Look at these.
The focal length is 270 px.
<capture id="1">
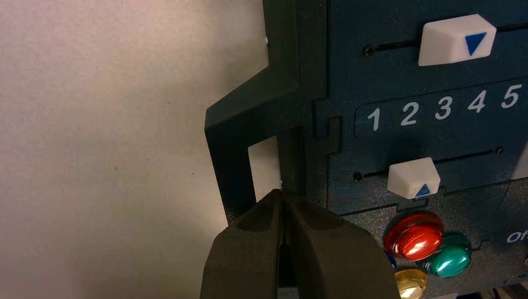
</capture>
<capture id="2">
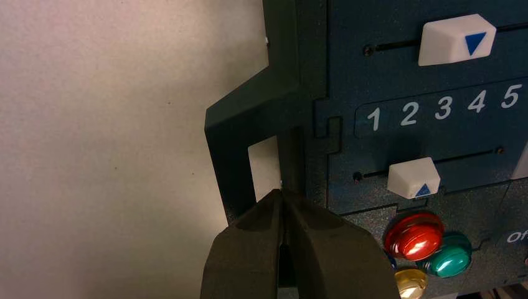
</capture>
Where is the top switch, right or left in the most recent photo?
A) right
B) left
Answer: A)
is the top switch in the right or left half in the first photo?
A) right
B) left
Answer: A)
